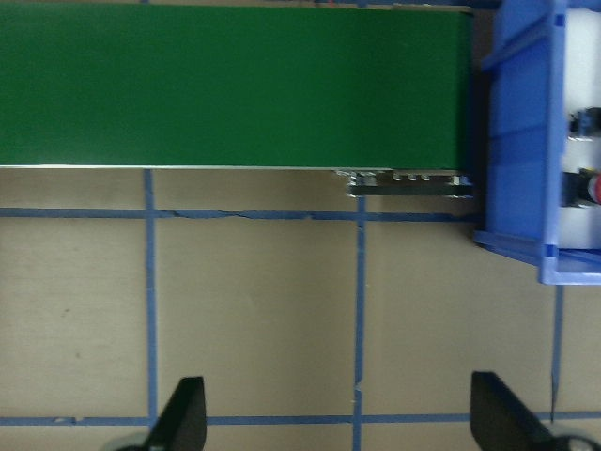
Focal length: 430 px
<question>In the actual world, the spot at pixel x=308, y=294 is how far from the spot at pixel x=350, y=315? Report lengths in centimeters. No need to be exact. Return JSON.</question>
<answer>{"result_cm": 5}</answer>
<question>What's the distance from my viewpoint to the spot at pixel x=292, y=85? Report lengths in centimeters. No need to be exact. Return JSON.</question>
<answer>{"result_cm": 41}</answer>
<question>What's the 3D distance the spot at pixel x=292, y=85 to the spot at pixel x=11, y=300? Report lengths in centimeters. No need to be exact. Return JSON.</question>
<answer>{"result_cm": 39}</answer>
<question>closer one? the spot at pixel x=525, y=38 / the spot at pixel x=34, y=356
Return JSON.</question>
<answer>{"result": "spot at pixel x=525, y=38"}</answer>
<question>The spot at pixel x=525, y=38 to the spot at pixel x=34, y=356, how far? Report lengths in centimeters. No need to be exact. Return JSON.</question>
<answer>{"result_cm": 61}</answer>
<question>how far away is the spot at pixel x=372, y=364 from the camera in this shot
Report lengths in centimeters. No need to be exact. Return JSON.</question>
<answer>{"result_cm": 51}</answer>
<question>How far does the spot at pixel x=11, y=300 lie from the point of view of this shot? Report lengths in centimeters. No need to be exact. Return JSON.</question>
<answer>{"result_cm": 48}</answer>
